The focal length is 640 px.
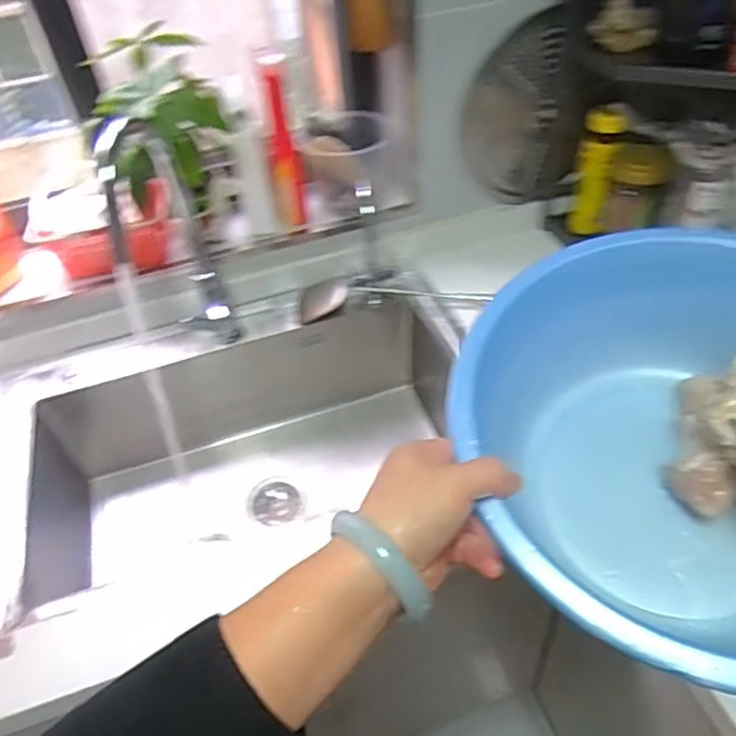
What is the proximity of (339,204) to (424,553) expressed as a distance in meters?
0.942

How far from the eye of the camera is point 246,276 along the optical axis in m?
1.130

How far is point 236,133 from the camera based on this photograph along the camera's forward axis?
1002mm

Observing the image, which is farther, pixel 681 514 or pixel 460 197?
pixel 460 197

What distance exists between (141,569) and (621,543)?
32.40 inches

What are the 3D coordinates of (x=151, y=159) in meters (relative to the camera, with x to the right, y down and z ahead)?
(-0.296, -0.285, 0.876)

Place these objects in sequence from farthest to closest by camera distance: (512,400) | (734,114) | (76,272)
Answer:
(76,272) → (734,114) → (512,400)

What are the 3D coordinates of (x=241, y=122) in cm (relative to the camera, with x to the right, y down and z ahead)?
(-19.6, -38.2, 99.4)

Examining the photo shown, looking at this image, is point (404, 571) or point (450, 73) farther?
point (450, 73)

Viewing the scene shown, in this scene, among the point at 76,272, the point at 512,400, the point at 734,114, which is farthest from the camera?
the point at 76,272

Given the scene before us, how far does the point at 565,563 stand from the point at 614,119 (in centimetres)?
83.4

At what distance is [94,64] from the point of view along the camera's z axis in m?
0.966

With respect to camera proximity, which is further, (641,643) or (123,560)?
(123,560)

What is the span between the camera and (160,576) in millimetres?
1047

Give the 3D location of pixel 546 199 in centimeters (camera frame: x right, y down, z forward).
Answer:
(33.8, -32.0, 121.1)

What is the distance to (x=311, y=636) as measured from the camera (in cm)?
31.4

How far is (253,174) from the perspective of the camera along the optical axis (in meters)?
1.052

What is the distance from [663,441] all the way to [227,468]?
797mm

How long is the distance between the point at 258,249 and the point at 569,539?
0.817 meters

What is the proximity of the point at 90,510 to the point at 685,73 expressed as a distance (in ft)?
3.919

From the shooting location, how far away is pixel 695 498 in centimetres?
44.4

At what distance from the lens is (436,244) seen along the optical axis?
1.163m

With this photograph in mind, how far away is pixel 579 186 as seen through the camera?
1146 mm
